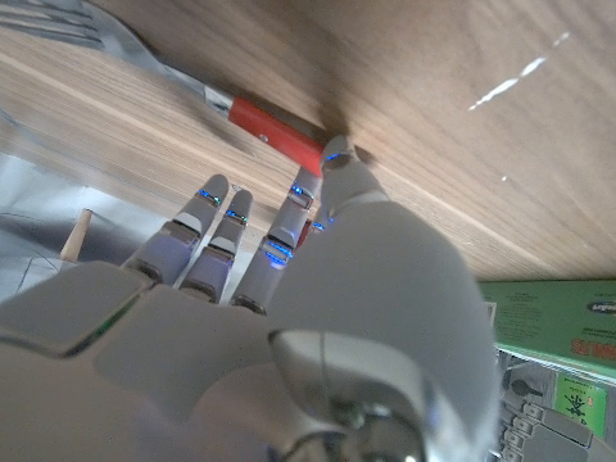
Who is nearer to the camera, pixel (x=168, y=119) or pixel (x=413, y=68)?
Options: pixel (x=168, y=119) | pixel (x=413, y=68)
pixel (x=413, y=68)
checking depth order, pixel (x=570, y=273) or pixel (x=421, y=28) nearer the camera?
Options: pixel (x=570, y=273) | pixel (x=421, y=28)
pixel (x=421, y=28)
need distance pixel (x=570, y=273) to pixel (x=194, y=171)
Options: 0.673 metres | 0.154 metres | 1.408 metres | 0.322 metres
0.322 metres
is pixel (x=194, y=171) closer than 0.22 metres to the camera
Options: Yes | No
No
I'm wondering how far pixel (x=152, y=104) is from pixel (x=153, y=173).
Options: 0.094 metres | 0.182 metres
0.182 metres
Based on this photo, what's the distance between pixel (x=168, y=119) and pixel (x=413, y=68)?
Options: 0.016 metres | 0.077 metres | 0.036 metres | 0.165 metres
0.165 metres
